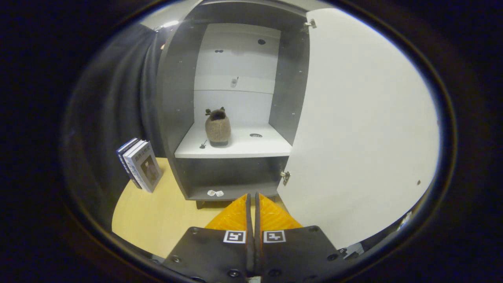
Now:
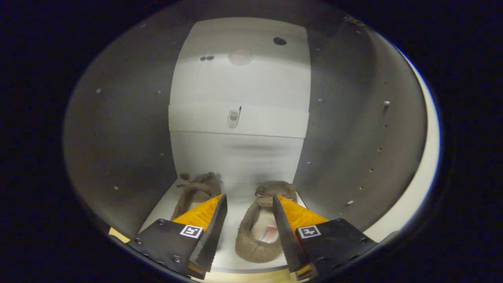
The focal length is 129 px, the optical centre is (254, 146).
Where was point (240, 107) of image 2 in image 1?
[238, 77]
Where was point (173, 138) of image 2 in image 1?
[197, 94]
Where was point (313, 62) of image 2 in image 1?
[280, 54]
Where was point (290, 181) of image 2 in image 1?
[266, 121]
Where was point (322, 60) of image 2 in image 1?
[284, 53]
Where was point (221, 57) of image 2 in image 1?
[227, 51]
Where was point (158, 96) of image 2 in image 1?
[193, 70]
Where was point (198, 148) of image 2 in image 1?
[212, 100]
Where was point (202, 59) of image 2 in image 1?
[216, 51]
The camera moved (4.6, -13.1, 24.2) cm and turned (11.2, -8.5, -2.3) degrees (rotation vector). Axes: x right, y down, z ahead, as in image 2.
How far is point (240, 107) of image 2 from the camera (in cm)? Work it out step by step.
Same point in image 1: (238, 77)
Lens distortion: too large to triangulate
Depth ~ 26.8 cm
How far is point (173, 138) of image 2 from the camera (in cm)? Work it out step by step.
Same point in image 1: (197, 94)
Lens distortion: too large to triangulate
Depth ~ 27.3 cm
